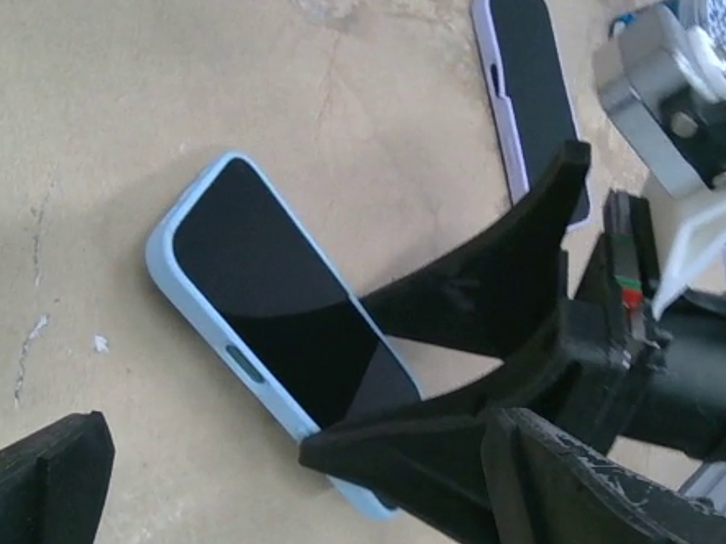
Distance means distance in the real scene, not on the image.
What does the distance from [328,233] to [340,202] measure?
0.017 metres

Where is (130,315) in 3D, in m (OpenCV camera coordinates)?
(-0.082, 0.015, 0.244)

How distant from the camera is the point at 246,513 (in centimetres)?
27.0

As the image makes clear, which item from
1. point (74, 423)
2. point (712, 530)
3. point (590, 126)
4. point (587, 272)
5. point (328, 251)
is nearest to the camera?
point (712, 530)

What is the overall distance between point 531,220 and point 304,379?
0.345 ft

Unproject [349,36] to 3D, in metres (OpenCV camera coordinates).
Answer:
(-0.007, -0.112, 0.341)

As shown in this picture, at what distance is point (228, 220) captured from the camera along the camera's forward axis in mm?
258

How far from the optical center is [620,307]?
0.193 meters

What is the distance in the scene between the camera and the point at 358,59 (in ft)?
1.127

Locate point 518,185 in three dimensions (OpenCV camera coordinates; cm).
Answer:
(9.1, -5.0, 41.9)

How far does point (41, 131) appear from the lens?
22.9cm

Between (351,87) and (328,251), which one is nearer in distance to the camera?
(328,251)

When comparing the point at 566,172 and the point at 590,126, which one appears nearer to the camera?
the point at 566,172

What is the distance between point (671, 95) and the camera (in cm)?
17.9

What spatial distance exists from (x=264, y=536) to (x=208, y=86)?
0.590ft

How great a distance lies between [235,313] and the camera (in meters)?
0.249

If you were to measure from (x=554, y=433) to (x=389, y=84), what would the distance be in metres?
0.264

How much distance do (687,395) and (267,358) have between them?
140 mm

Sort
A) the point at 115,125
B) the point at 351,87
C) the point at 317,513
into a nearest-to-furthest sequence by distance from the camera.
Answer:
the point at 115,125 → the point at 317,513 → the point at 351,87

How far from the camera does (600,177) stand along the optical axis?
515 millimetres

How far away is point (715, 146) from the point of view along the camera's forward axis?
0.592ft

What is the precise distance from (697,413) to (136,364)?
186mm
